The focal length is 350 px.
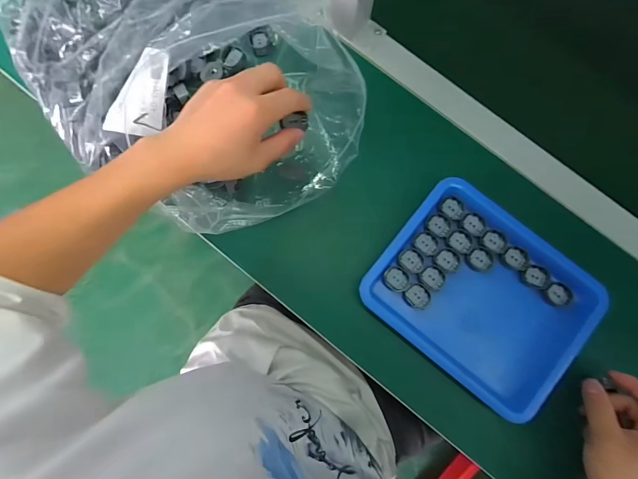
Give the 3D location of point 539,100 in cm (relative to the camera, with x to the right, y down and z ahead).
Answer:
(38.3, -24.1, 61.2)

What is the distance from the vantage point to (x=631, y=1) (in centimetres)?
45.3

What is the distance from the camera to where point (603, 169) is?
0.470m

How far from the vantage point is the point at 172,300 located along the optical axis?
105.4 centimetres

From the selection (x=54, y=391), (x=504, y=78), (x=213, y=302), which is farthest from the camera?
(x=213, y=302)

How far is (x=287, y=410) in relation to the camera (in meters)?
0.328

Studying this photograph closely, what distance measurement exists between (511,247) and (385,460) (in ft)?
1.078

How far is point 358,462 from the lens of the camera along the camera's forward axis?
39.6cm

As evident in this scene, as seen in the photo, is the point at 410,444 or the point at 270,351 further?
the point at 410,444

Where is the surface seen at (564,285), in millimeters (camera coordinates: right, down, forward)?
(264, 49, 377)

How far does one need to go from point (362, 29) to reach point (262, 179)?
0.225 meters

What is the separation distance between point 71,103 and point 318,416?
0.421m

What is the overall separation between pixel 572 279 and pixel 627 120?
0.201 metres

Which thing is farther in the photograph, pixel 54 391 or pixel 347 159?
pixel 347 159

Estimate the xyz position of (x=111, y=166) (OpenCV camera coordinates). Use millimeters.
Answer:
(-174, -61, 295)

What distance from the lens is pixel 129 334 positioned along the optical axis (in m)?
1.044

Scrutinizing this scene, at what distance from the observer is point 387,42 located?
17.41 inches

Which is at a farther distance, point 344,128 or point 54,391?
point 344,128

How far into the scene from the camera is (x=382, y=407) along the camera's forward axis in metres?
0.514

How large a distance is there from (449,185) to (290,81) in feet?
0.731

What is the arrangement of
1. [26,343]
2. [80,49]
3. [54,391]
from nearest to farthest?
[54,391] < [26,343] < [80,49]

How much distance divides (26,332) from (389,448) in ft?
1.488

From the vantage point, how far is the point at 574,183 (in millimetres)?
410
